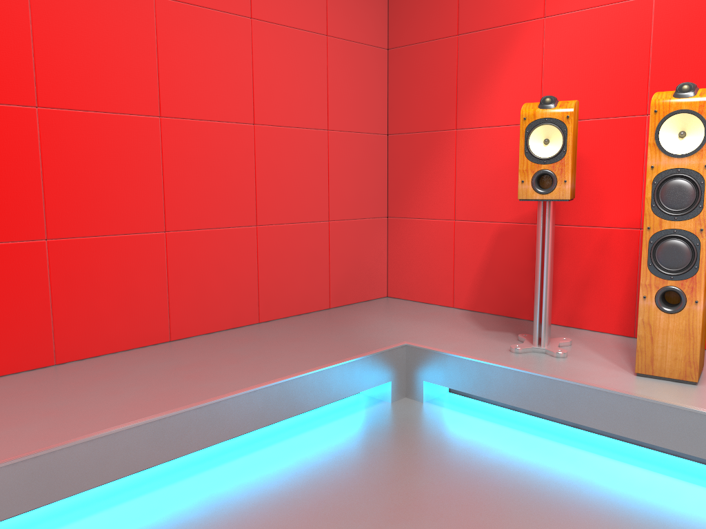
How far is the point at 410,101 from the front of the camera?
140 inches

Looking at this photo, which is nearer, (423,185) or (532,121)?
(532,121)

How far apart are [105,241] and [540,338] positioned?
6.21ft

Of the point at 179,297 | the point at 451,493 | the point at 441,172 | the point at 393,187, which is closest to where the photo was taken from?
the point at 451,493

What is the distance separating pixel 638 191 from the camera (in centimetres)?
273

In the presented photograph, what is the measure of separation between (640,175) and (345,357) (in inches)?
60.3

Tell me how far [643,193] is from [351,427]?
1.64m

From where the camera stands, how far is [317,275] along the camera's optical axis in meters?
3.40

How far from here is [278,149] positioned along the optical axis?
312cm

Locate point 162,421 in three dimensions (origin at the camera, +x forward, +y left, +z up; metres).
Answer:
(1.89, 0.59, -0.49)

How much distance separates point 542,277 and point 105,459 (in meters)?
1.81

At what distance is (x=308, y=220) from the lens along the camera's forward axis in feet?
10.9

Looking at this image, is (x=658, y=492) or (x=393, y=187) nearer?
(x=658, y=492)

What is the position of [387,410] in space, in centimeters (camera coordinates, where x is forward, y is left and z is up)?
(261, -15, -62)

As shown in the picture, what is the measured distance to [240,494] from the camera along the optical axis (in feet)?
6.27

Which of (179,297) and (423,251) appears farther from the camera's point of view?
(423,251)

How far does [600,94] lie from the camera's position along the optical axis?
2803mm

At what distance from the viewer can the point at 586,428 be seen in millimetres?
2386

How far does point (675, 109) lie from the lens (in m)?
2.09

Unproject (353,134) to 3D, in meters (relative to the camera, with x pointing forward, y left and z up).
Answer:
(3.50, 0.00, 0.74)

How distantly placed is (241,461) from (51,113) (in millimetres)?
1487

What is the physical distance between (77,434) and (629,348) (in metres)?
2.16

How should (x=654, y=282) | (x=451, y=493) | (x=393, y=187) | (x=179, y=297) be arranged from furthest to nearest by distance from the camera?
(x=393, y=187) → (x=179, y=297) → (x=654, y=282) → (x=451, y=493)
